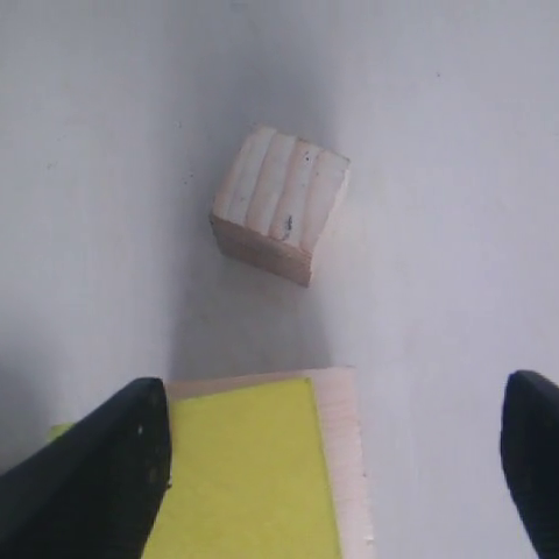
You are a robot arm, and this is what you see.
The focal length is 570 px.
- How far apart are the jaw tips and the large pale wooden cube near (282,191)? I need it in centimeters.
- 15.0 centimeters.
